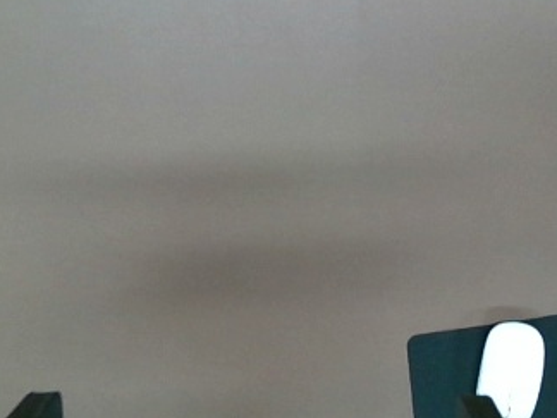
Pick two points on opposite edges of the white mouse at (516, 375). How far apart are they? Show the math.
True size ~ 6.0 cm
Edge pixels: (479, 368), (540, 380)
Apparent size = sqrt((540 - 479)**2 + (380 - 368)**2) = 62 px
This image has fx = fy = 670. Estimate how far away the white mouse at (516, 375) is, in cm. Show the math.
Distance = focal length * true size / apparent size = 670 * 6.0 / 62 = 64.8 cm
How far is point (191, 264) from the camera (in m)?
0.60
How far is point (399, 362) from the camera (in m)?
0.63
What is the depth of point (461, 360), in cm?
63.3
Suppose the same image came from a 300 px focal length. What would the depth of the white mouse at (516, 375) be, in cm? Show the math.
Distance = focal length * true size / apparent size = 300 * 6.0 / 62 = 29.0 cm
